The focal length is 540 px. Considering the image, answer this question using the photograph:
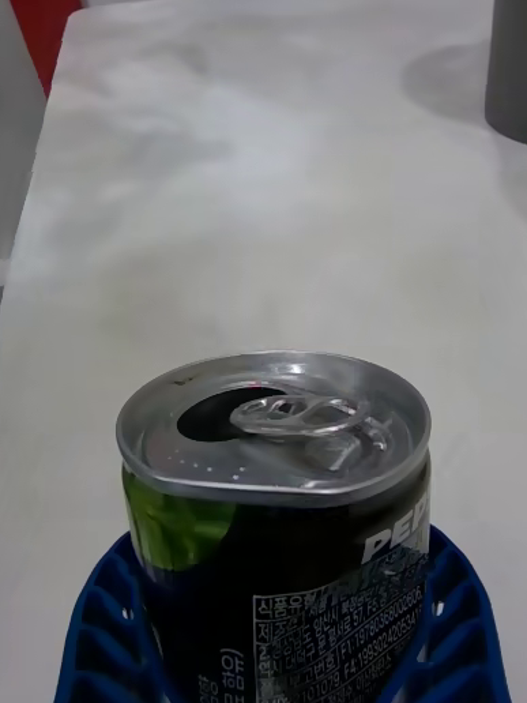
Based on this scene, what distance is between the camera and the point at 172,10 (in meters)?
0.787

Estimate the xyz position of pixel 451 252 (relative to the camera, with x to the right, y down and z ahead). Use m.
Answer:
(0.128, -0.067, 0.360)

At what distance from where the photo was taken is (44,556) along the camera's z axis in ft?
0.793

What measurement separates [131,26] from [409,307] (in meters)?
0.657

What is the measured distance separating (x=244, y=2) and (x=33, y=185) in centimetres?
52.3

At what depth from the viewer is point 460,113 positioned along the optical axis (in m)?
0.491

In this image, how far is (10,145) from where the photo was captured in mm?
1057

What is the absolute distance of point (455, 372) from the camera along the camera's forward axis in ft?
0.955

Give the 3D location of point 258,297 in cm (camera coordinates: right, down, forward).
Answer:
(-0.3, -3.5, 34.8)

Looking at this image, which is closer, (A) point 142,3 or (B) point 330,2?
(B) point 330,2

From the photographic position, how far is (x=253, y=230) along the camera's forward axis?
39.8 centimetres

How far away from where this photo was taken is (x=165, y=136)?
1.686 feet

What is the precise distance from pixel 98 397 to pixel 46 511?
69 millimetres

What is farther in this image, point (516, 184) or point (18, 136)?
point (18, 136)

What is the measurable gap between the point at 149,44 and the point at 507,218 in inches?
21.51

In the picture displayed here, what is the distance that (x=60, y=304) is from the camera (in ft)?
1.172

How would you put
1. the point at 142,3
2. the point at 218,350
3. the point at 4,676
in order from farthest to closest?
the point at 142,3, the point at 218,350, the point at 4,676

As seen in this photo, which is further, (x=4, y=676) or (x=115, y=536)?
(x=115, y=536)

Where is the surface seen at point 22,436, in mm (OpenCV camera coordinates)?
(-128, 45, 287)

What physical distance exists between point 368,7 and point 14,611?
2.612 feet

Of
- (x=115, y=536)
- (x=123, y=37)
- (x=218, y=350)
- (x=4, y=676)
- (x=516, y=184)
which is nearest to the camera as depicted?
(x=4, y=676)

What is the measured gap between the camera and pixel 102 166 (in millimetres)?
481

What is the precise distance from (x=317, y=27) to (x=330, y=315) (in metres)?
0.531
